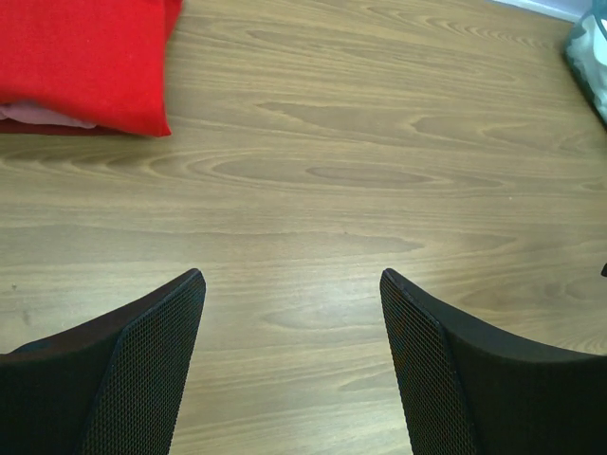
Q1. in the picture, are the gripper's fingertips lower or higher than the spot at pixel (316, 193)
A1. The gripper's fingertips are lower in the picture.

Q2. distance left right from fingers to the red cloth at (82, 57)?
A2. Maybe 163 mm to the left.

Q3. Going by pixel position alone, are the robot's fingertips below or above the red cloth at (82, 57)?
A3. In the picture, the robot's fingertips are below the red cloth at (82, 57).

